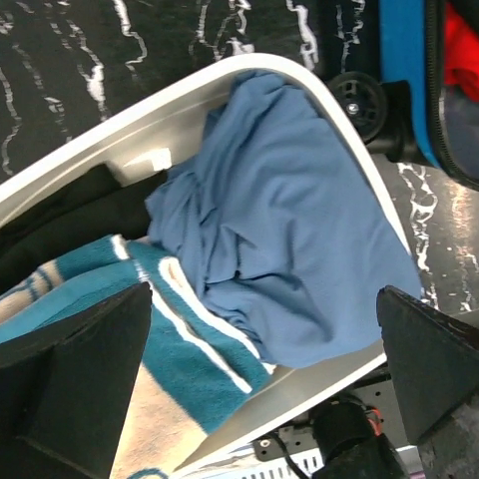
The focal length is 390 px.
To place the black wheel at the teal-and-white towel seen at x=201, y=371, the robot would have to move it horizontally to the left in the image.
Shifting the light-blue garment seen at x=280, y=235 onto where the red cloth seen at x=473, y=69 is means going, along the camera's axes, 14.6 cm to the right, 12.5 cm up and 4.4 cm forward.
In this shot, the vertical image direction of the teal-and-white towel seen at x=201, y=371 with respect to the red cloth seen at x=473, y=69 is down.
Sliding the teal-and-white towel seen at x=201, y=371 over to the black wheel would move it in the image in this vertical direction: up.
